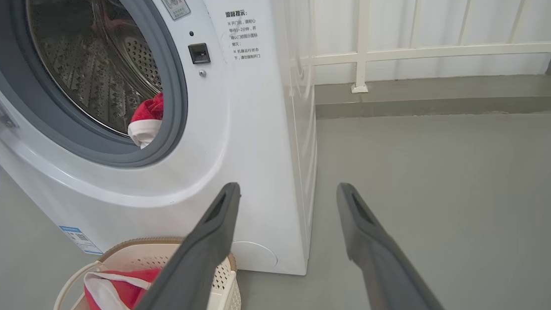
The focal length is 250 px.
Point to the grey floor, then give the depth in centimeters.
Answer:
(459, 195), 66.2 centimeters

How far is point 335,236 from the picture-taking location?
61.3 cm

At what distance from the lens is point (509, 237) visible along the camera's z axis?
53.3 centimetres

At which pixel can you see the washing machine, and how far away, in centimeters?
(251,146), 33.7 centimeters

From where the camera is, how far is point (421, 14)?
1.040 meters

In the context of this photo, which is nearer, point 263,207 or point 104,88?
point 263,207

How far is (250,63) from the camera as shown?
0.904 feet

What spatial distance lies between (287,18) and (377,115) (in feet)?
3.036

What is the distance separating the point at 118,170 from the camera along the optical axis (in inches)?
17.61

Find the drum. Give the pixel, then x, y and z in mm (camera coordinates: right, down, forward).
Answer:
(86, 61), at (-485, -241, 634)

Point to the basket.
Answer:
(222,280)

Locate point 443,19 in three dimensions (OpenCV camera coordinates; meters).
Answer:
(0.709, -0.572, 1.029)

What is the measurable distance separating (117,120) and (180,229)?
1.249 ft

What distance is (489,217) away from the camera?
0.585 m

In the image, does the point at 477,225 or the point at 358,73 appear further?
the point at 358,73

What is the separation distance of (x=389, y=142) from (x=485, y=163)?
1.003 ft

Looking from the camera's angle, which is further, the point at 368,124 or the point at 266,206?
the point at 368,124

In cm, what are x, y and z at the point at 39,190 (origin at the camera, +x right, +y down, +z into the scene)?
(-49.9, 7.5, 50.2)

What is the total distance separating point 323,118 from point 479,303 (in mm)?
876

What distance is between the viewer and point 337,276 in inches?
20.61

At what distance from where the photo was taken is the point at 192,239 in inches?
3.00
